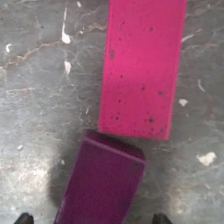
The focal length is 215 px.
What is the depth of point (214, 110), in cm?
9.6
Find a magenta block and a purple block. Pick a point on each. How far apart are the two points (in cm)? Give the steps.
Magenta block: pixel (141, 50), depth ≈ 8.2 cm
Purple block: pixel (95, 202), depth ≈ 9.4 cm
Offset in the image plane ≈ 6.2 cm
Depth offset = 9.4 − 8.2 = 1.2 cm
Straight-line distance = √(offset in the image plane² + depth offset²) = √(6.2² + 1.2²) = 6.3 cm
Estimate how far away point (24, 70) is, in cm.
10.3
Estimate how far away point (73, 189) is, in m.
0.094
